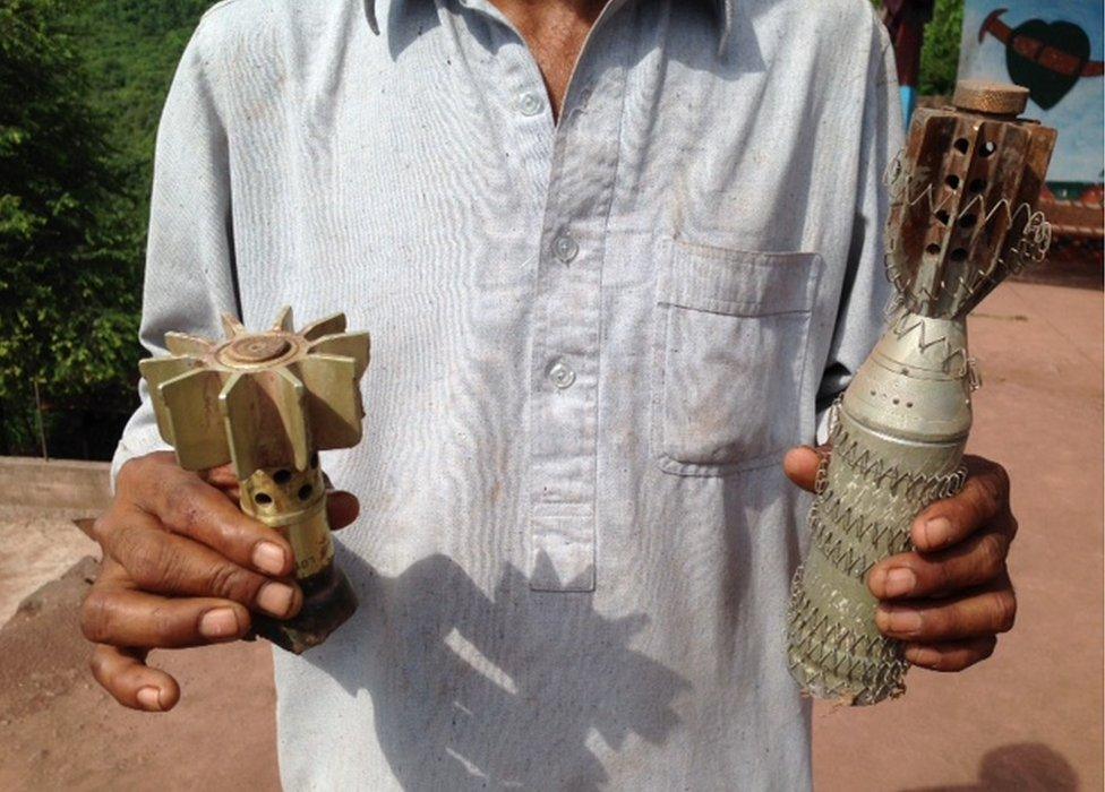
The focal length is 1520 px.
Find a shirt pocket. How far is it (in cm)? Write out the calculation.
Pixel: (730, 358)
Opposite edges: (710, 475), (746, 251)
Size in pixels = √((746 - 710)² + (475 - 251)²) = 227 px
True size ≈ 13.4 cm
Depth = focal length × true size / size in pixels = 1520 × 13.4 / 227 = 89.7 cm
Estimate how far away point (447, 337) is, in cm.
87.6
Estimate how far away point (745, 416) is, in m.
0.908
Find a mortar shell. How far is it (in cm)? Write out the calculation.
Pixel: (876, 502)
Opposite edges: (822, 696), (931, 319)
Size in pixels = √((931 - 822)² + (696 - 319)²) = 392 px
True size ≈ 20.6 cm
Depth = focal length × true size / size in pixels = 1520 × 20.6 / 392 = 79.9 cm
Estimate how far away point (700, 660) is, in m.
0.925
